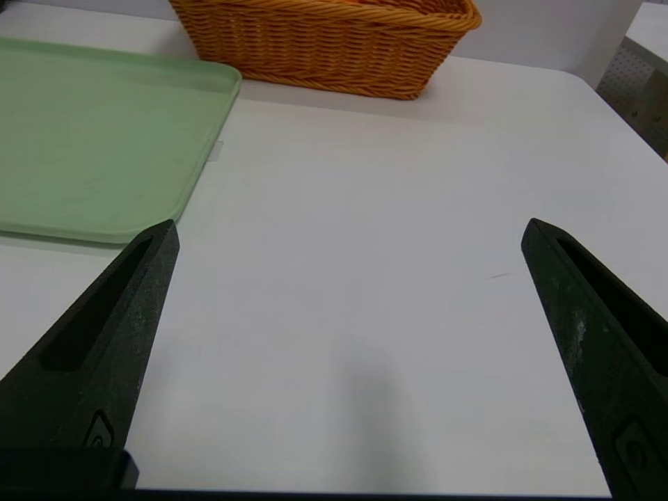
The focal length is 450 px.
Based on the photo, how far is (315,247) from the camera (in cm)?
27.6

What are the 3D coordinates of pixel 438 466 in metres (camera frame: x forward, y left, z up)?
(0.187, -0.043, -0.089)

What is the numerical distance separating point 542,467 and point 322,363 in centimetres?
10.3

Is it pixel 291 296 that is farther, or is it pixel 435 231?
pixel 435 231

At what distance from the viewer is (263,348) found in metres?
0.217

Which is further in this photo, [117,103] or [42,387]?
[117,103]

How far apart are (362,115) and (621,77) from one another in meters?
0.808

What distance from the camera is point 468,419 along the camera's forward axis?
0.671 ft

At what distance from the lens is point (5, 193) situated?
27.0cm

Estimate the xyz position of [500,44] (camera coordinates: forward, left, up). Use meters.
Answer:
(0.575, -0.207, 0.258)

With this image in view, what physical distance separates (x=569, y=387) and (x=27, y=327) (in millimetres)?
263

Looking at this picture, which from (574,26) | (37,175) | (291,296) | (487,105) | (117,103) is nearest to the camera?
(291,296)

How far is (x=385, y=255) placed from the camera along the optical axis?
0.280 meters

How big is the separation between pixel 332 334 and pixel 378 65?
296 millimetres

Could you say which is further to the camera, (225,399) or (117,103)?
(117,103)

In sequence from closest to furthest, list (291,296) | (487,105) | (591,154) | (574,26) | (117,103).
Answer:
(291,296) < (117,103) < (591,154) < (487,105) < (574,26)

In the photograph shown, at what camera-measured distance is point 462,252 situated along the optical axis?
292mm

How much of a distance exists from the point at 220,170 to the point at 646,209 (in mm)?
329

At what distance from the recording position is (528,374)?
228 mm

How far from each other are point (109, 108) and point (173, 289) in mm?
214

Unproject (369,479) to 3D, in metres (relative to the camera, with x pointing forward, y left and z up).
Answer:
(0.179, -0.014, -0.091)

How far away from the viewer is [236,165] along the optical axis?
0.332 meters

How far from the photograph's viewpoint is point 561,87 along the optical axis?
1.800 feet
